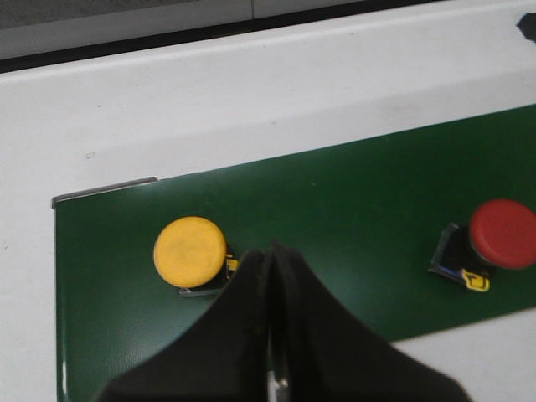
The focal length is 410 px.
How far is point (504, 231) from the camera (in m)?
0.236
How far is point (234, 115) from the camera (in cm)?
41.4
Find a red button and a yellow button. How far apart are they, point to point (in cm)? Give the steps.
Red button: pixel (503, 224), depth: about 23.7 cm
Yellow button: pixel (190, 246), depth: about 24.0 cm
Difference across the image: about 18.0 cm
Depth difference = 24.0 - 23.7 = 0.3 cm
Distance = sqrt(difference across the image^2 + depth difference^2) = sqrt(18.0^2 + 0.3^2) = 18.0 cm
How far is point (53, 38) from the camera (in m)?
0.420
